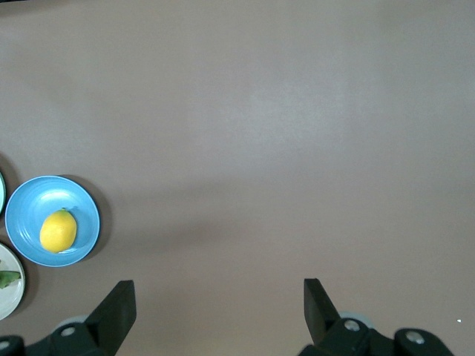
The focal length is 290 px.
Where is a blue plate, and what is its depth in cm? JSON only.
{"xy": [30, 201], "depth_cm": 62.0}
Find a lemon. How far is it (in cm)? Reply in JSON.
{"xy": [59, 231], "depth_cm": 57.6}
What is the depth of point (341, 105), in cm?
60.7
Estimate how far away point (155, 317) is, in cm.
66.2
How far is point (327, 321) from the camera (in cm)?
11.3
